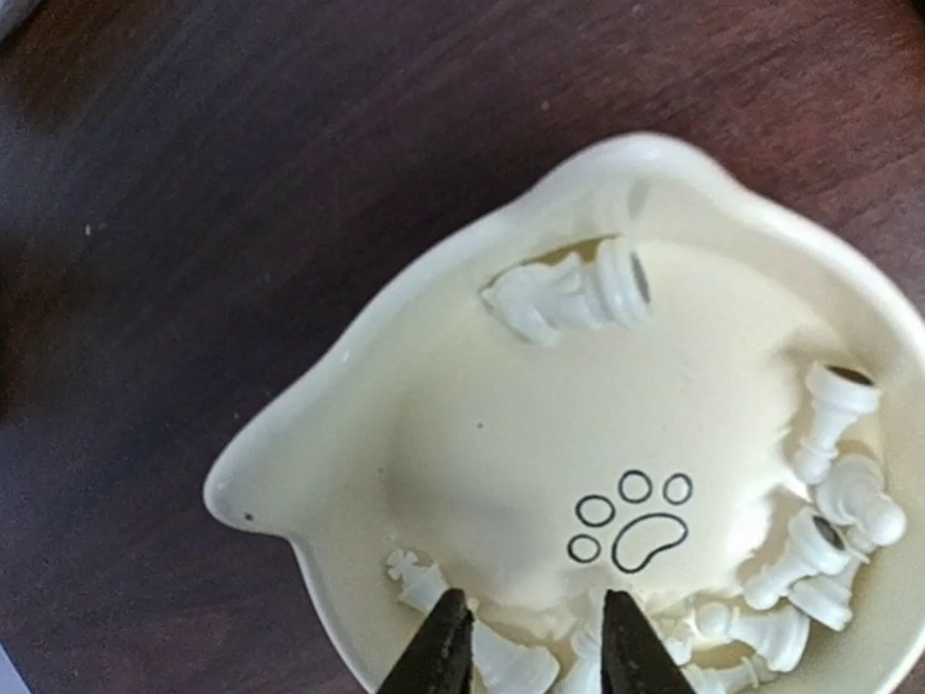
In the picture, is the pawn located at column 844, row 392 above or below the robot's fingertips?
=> In the picture, the pawn located at column 844, row 392 is above the robot's fingertips.
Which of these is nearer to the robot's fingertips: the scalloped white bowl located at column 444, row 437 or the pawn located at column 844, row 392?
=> Considering the scalloped white bowl and the pawn located at column 844, row 392, the one nearest the gripper tips turns out to be the scalloped white bowl.
